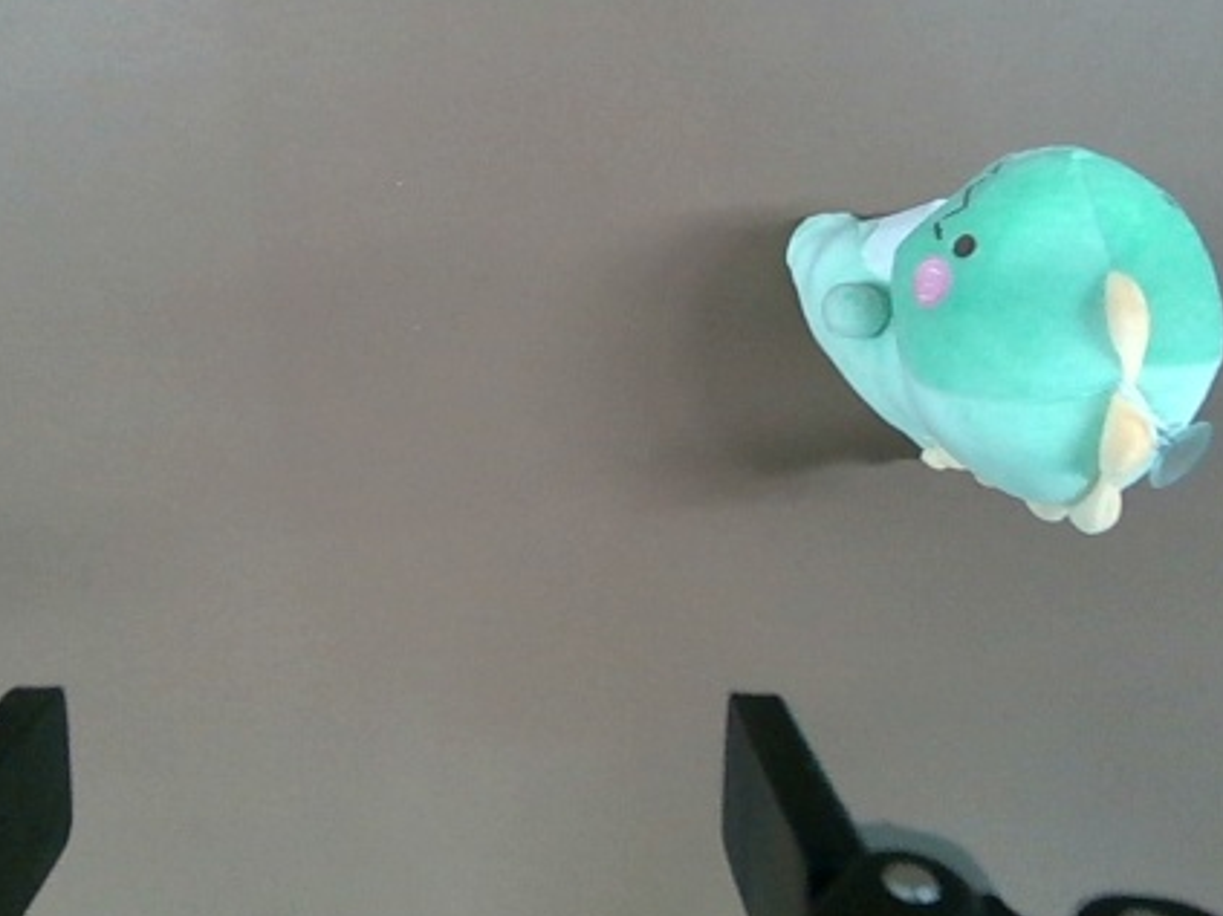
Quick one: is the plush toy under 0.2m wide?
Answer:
Yes
